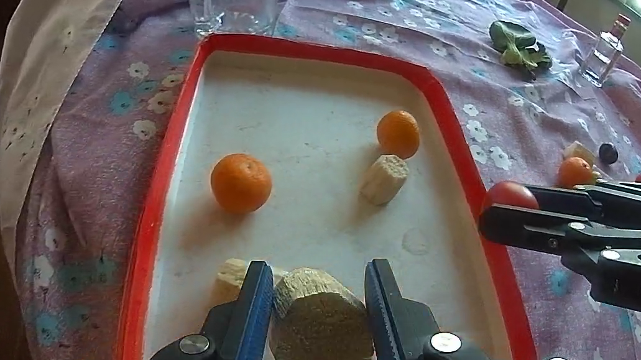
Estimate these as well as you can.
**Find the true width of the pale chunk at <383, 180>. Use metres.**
~0.024 m

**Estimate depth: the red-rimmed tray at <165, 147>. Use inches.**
~8.3 in

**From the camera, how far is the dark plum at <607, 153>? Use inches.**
~14.3 in

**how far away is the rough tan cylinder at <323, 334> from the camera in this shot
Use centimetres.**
~10.6 cm

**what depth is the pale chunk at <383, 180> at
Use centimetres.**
~23.8 cm

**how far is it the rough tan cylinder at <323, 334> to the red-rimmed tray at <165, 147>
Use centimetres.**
~15.2 cm

